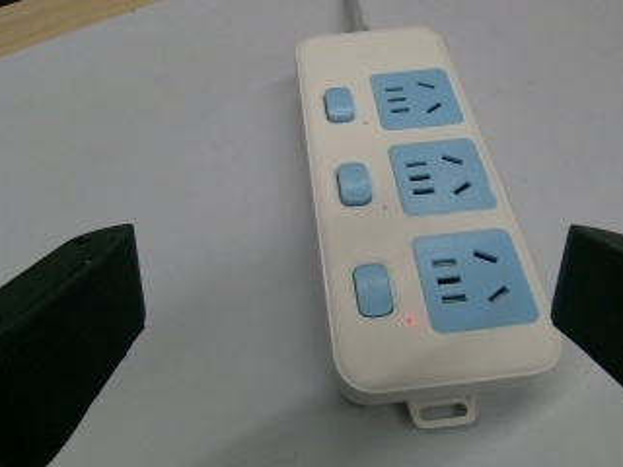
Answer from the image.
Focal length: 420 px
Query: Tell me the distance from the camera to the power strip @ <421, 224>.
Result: 14.9 cm
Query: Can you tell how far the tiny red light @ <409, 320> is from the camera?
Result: 13.2 cm
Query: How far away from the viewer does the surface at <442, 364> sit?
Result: 12.5 cm
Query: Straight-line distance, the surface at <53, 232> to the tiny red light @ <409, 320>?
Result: 16.1 cm
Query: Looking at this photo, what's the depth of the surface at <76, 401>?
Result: 7.1 cm
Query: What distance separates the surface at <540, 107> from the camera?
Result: 21.1 cm
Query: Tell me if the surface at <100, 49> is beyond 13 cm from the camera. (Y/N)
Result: Y
